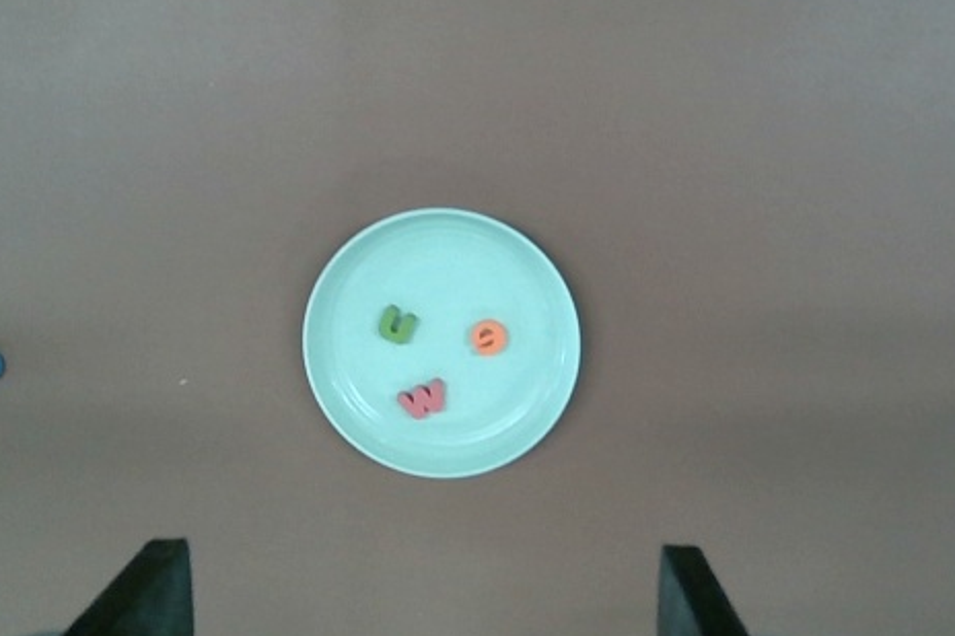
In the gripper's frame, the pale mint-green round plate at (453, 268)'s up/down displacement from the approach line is 15mm up.
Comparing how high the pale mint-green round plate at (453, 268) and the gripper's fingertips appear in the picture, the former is higher.
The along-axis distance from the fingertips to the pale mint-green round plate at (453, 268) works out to 417mm.
